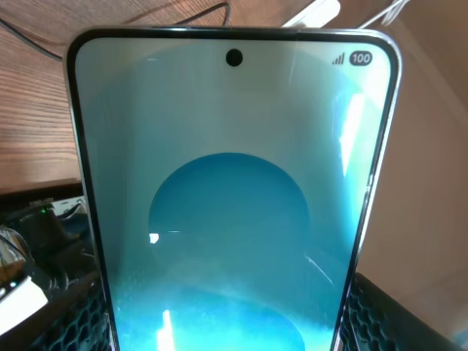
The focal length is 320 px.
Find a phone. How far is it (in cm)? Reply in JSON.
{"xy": [232, 116], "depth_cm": 7.2}
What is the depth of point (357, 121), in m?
0.072
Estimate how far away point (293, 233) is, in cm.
8.3
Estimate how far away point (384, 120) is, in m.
0.072
